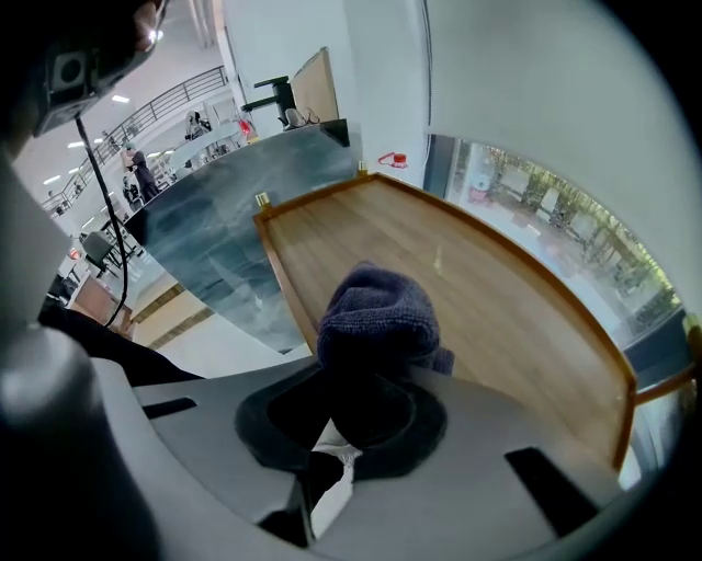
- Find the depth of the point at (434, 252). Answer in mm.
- approx. 198 millimeters
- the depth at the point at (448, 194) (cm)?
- approx. 56.5 centimeters
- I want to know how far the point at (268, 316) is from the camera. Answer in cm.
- approx. 53.9 centimeters
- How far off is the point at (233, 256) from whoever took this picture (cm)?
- approx. 34.8 centimeters
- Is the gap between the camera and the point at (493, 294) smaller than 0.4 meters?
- yes
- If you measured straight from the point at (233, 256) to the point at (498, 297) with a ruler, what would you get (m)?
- approx. 0.491 meters
